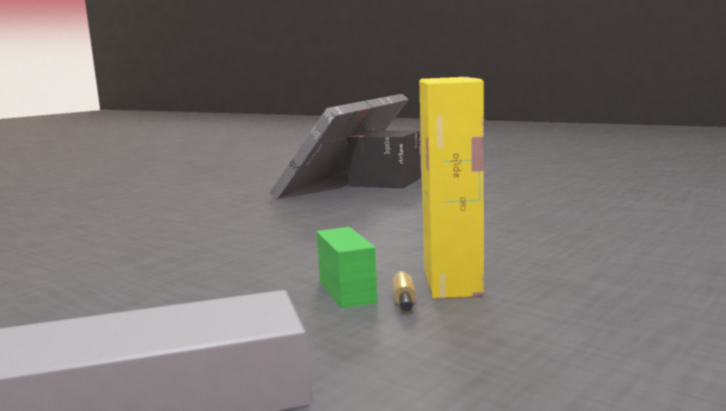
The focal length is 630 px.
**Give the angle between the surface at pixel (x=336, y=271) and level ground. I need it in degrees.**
90

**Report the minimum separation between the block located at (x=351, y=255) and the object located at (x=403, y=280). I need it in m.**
0.007

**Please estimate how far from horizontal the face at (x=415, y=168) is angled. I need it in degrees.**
90

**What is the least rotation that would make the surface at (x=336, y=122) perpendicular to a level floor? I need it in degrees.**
40

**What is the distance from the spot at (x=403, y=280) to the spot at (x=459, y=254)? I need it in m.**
0.027

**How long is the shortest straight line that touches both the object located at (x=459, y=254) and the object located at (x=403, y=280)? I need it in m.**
0.008

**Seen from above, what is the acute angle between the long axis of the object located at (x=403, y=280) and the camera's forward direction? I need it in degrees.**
0

